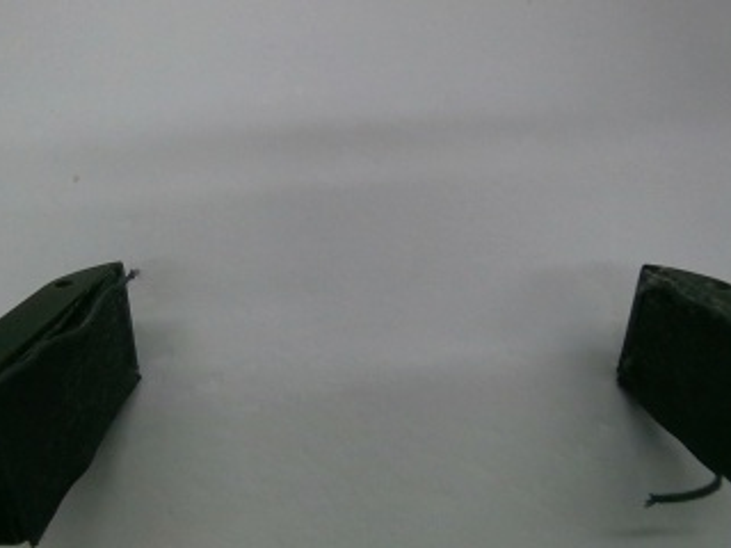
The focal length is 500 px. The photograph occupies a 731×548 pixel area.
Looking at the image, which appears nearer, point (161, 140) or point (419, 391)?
point (419, 391)

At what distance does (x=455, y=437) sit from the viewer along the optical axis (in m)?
0.082

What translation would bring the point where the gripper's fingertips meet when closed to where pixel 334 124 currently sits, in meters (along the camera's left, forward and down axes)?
(0.009, 0.006, -0.043)

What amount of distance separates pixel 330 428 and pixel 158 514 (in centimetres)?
3.0

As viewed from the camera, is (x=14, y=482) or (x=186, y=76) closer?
(x=14, y=482)

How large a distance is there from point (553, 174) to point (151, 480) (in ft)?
0.311

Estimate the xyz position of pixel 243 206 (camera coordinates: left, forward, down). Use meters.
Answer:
(0.027, 0.107, -0.015)

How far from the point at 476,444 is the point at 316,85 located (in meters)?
0.092

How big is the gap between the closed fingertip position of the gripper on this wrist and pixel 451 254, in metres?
0.021

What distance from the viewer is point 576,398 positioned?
0.089m

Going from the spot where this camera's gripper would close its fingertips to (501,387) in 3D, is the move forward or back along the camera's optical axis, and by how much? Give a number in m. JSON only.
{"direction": "back", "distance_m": 0.027}

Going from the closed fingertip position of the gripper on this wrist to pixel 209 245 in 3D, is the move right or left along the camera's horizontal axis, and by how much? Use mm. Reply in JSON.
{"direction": "left", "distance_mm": 35}

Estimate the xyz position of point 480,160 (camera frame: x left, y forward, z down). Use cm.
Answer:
(-2.5, 11.2, -2.5)

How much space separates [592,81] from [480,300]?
0.075 meters

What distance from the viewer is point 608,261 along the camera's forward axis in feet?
0.351

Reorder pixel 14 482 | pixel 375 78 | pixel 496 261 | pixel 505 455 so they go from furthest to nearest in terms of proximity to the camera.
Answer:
pixel 375 78 → pixel 496 261 → pixel 505 455 → pixel 14 482

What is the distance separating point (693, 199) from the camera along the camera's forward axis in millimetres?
115

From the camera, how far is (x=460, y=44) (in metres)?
0.133

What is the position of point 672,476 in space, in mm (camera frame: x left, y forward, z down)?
(-48, 82, 32)

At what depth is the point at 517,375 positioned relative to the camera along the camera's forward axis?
0.087m

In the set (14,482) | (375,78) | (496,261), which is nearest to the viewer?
(14,482)

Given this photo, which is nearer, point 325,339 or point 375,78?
point 325,339

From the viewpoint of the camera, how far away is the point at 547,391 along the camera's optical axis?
3.39 inches

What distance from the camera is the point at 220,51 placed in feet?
0.419

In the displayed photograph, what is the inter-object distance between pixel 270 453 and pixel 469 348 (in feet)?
0.127

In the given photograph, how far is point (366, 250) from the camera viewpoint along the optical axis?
0.344 feet

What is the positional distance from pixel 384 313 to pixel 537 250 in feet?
0.118
